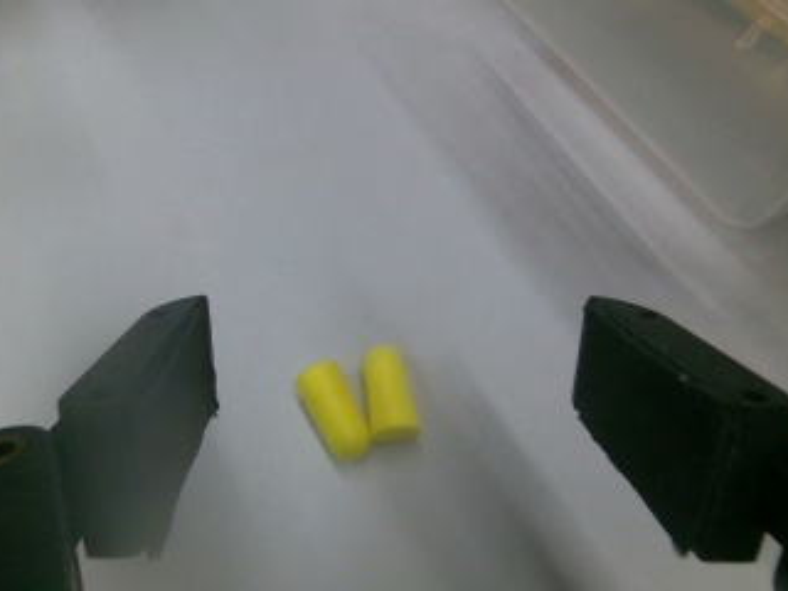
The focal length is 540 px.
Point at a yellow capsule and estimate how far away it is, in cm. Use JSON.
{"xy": [323, 387], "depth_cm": 14.0}
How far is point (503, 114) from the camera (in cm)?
18.9
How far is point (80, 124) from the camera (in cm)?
20.8
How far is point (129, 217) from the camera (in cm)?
18.3
